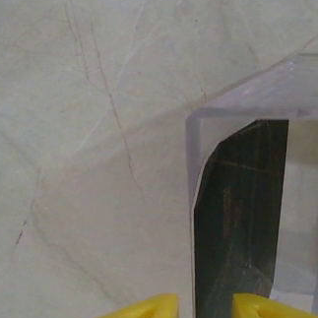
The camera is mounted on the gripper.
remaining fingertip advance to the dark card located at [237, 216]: 1.8 cm.
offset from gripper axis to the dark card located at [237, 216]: Right: 0.9 cm; up: 1.6 cm.
